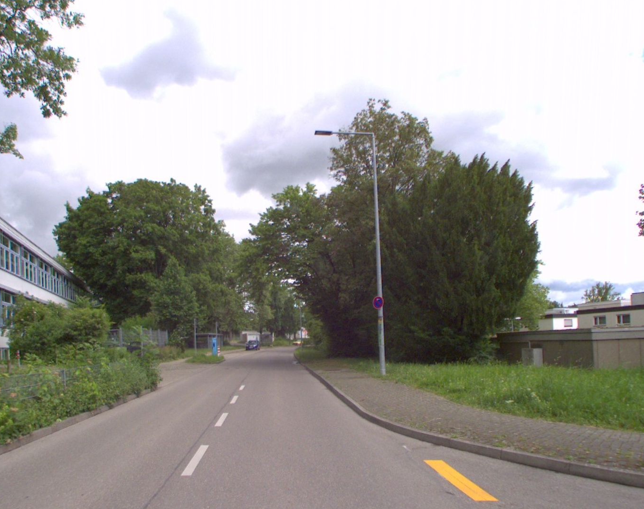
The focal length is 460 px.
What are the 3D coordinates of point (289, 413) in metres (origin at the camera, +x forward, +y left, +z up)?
(9.27, 0.68, -3.27)

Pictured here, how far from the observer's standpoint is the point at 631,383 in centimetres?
851

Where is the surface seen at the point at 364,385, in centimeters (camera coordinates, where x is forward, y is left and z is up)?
(1299, -119, -370)

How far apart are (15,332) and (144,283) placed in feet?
79.8

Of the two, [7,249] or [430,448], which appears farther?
[7,249]

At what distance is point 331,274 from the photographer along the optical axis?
28537 mm

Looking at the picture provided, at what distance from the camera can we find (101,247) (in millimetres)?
48709

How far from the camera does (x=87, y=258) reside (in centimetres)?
5010

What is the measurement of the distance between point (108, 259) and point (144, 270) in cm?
403

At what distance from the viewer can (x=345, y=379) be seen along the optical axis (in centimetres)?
1496

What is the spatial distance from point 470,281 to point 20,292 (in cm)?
3142

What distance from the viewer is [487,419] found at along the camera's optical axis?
773 centimetres

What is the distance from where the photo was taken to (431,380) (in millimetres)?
11878

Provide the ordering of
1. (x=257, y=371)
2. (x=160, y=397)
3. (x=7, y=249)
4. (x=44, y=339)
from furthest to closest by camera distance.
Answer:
(x=7, y=249), (x=44, y=339), (x=257, y=371), (x=160, y=397)

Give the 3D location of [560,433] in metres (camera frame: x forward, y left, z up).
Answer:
(6.71, -3.41, -2.55)

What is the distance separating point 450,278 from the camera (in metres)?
19.6

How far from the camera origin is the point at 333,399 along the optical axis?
11.4 meters

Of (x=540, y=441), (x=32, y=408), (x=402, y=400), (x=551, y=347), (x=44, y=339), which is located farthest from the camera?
(x=44, y=339)

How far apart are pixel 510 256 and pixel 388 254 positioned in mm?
4415

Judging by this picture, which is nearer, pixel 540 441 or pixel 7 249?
pixel 540 441

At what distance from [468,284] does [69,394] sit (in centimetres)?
1366

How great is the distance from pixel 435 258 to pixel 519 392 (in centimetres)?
936
